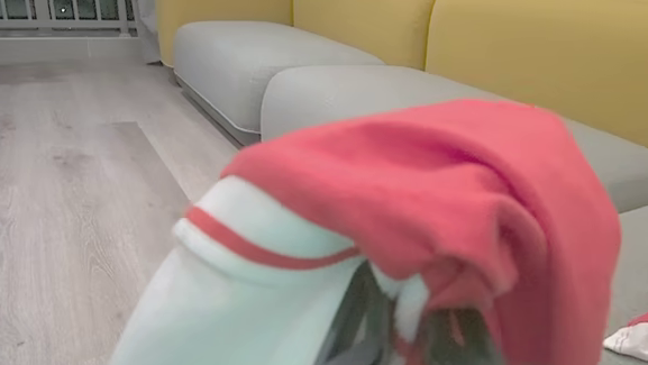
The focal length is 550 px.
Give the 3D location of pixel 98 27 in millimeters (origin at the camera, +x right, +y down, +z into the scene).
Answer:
(-1382, -961, 3731)

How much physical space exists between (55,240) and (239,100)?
0.772 m

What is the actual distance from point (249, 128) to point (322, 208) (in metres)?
1.891

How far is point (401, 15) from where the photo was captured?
204.8 cm

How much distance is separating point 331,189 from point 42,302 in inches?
49.29

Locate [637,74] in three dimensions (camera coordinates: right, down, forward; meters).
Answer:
(0.736, -0.261, 1.207)

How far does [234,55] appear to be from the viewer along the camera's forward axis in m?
2.047

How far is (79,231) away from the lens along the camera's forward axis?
4.832 ft

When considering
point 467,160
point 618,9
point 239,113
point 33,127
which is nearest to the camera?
point 467,160

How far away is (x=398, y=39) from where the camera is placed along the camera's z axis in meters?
2.084

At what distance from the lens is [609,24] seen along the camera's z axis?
1.271 m

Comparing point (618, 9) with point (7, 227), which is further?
point (7, 227)

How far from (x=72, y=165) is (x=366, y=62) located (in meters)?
1.013

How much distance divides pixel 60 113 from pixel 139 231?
1.226 m

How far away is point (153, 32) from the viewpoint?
3.444 m

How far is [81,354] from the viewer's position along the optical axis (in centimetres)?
102.9

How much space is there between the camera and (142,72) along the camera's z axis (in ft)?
10.848

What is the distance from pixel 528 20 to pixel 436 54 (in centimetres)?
46.3

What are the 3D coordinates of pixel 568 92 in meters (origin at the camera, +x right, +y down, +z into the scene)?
(0.652, -0.246, 1.402)

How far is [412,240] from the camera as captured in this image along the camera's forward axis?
86 millimetres

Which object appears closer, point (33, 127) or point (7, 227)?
point (7, 227)

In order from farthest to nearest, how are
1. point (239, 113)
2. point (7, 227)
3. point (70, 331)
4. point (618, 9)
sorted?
point (239, 113) → point (7, 227) → point (618, 9) → point (70, 331)
